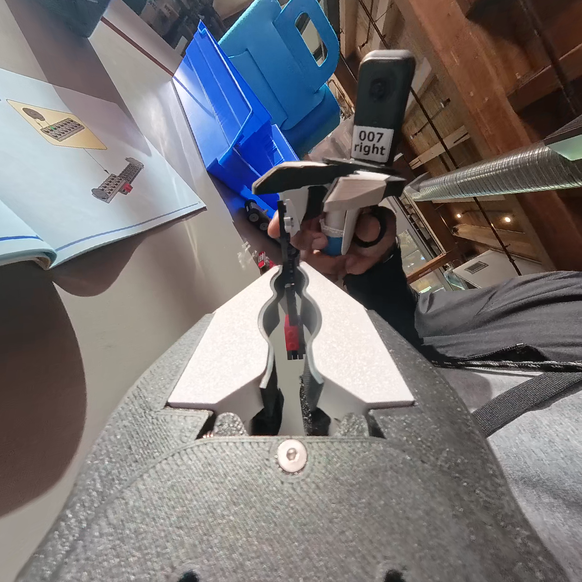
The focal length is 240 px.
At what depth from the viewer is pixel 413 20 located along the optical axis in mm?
2932

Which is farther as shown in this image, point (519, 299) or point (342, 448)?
point (519, 299)

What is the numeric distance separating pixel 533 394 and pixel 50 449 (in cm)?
31.1

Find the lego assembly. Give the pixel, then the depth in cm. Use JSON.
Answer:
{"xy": [291, 302], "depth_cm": 14.5}

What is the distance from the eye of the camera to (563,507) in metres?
0.15

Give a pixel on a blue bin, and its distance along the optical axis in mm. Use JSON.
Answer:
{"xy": [229, 122], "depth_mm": 331}

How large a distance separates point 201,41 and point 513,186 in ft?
11.41

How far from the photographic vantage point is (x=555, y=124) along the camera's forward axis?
2.83m

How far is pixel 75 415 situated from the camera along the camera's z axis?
9.9 cm

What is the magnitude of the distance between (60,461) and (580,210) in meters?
4.79

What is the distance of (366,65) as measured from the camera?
0.20 meters

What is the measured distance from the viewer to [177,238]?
21.4cm

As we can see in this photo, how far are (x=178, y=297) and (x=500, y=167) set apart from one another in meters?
3.73

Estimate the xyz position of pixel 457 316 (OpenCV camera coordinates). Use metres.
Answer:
(0.238, 0.036, 0.349)

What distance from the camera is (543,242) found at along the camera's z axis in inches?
127.07

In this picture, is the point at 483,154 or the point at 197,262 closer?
the point at 197,262

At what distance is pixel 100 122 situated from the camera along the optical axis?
21.3 cm

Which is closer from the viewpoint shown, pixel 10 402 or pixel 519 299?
pixel 10 402

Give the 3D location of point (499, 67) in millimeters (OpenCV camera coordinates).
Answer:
(2415, -2583, 2826)
